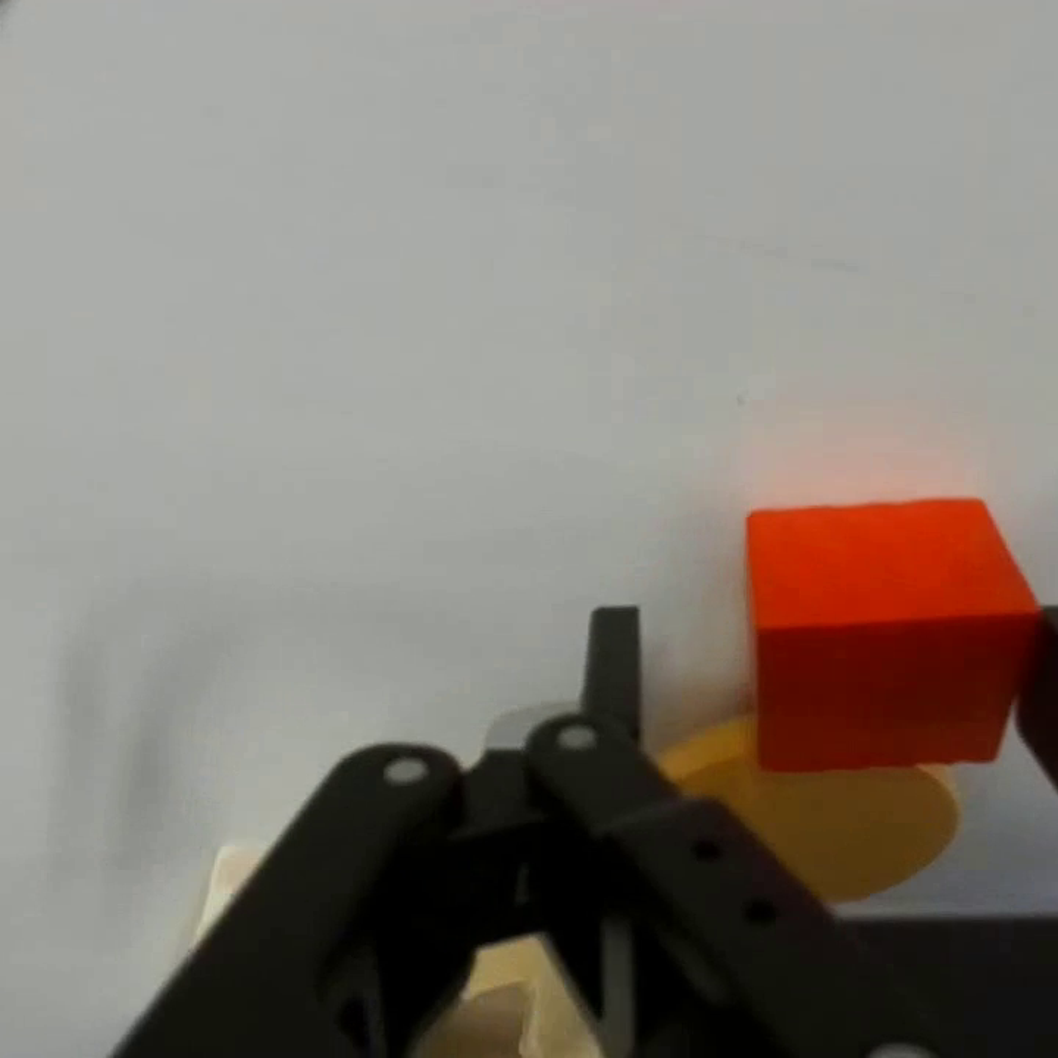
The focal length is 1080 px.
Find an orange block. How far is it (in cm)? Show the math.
Location: (892, 634)
Opposite edges: (753, 642), (1038, 625)
Apparent size = sqrt((1038 - 753)**2 + (642 - 625)**2) = 286 px
Actual size ~ 4.1 cm
Depth = focal length * actual size / apparent size = 1080 * 4.1 / 286 = 15.5 cm
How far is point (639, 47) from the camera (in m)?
0.124
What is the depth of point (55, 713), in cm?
22.0
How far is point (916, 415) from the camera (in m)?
0.163
